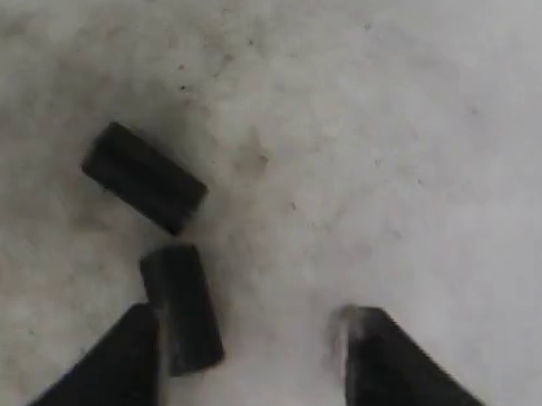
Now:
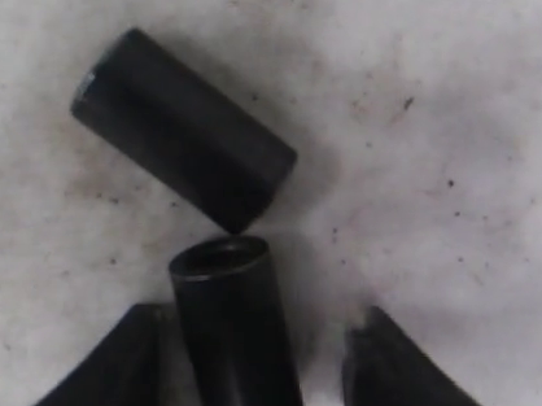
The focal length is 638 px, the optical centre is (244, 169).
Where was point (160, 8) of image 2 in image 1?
[126, 116]
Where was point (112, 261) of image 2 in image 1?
[101, 267]
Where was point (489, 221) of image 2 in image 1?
[320, 224]
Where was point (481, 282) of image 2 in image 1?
[321, 261]
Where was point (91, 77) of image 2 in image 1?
[95, 147]
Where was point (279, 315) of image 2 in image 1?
[206, 282]
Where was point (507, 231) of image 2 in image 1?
[331, 229]
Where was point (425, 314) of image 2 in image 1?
[293, 285]
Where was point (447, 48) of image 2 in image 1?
[283, 130]
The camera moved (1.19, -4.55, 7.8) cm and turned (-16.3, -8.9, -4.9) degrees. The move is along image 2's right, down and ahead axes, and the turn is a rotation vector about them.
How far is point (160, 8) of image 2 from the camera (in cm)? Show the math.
Match in image 1: (126, 116)
Lens distortion: small
With the camera's turn undone = (126, 116) rotated by (16.3, 8.9, 4.9) degrees = (236, -81)
Shift in y = -81 − 8 = -89 px
Pixels from centre = -81 − 169 = -250 px
Depth = (focal length × move down − pixels from centre × move ahead) ÷ shift = (638 × (-4.55) − (-250) × 7.8) ÷ (-89) = (-2902.9 − (-1950)) ÷ (-89) = -952.9 ÷ (-89) = 10.7 cm
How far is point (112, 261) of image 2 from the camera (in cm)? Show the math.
Match in image 1: (101, 267)
Lens distortion: small
With the camera's turn undone = (101, 267) rotated by (16.3, 8.9, 4.9) degrees = (203, 76)
Shift in y = 76 − 261 = -185 px
Pixels from centre = 76 − 169 = -93 px
Depth = (focal length × move down − pixels from centre × move ahead) ÷ shift = (638 × (-4.55) − (-93) × 7.8) ÷ (-185) = (-2902.9 − (-725.4)) ÷ (-185) = -2177.5 ÷ (-185) = 11.8 cm
